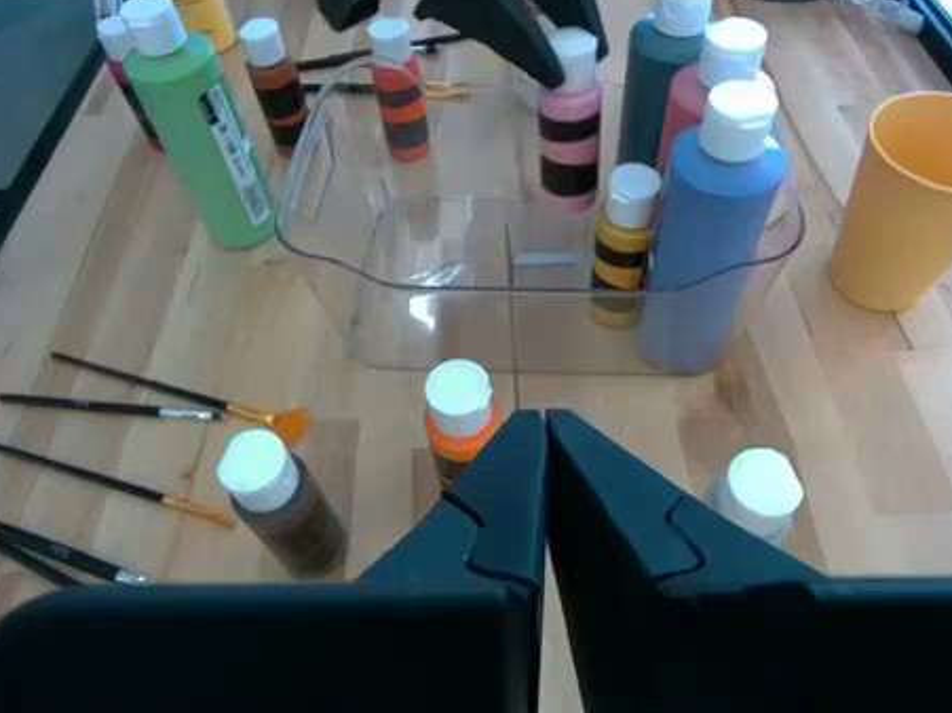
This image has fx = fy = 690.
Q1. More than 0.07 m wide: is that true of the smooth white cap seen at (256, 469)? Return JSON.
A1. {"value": false}

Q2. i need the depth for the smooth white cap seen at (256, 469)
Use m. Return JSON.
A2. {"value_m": 0.262}

